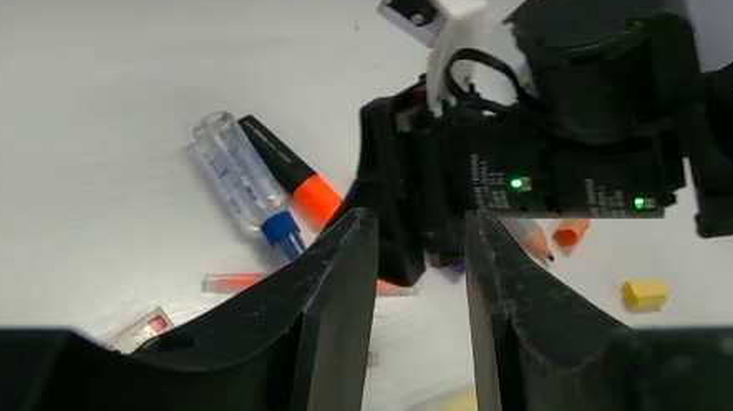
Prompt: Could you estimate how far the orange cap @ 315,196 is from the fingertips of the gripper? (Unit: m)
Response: 0.336

